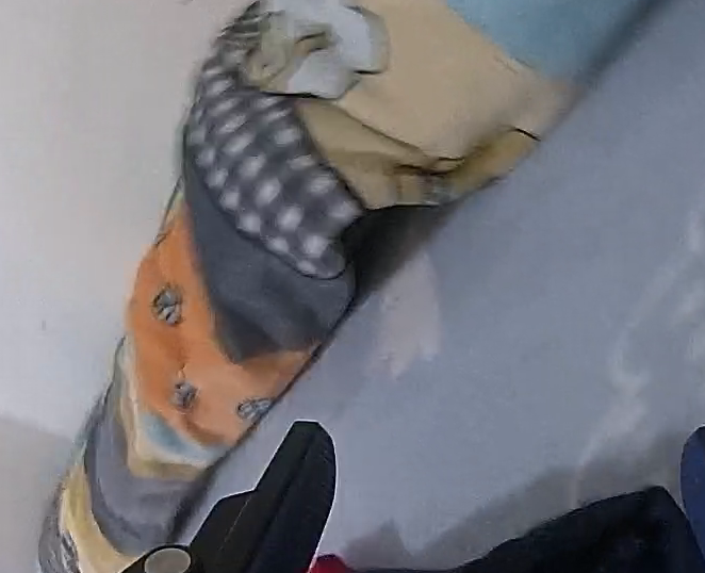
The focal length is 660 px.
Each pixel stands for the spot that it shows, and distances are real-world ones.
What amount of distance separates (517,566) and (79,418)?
4.825 ft

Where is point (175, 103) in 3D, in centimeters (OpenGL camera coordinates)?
(-27.8, 26.9, -94.5)

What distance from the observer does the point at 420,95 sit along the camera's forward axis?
0.929 feet

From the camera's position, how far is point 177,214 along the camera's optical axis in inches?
20.40

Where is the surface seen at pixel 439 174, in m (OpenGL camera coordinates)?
(0.042, 0.056, -0.319)

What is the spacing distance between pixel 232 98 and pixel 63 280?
0.948 meters

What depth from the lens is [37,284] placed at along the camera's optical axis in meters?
1.168

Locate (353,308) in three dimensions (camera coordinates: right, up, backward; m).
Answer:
(0.000, -0.014, -0.431)

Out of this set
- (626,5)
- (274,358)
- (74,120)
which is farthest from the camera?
(74,120)

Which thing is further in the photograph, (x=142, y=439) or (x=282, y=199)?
(x=142, y=439)

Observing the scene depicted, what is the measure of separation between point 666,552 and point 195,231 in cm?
30.7

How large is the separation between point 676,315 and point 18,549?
146.8cm

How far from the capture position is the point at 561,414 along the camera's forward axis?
218 mm

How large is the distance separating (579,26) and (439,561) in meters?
0.232

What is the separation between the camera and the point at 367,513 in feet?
1.095

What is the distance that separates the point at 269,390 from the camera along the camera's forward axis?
1.609 feet

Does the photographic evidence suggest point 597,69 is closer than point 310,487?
No

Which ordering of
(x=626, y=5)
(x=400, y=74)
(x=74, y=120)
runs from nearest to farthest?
(x=626, y=5)
(x=400, y=74)
(x=74, y=120)

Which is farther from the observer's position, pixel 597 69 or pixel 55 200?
pixel 55 200

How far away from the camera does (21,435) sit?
1.424m

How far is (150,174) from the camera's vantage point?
102.4cm

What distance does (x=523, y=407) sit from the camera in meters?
0.241

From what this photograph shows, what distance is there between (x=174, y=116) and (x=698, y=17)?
0.871 meters
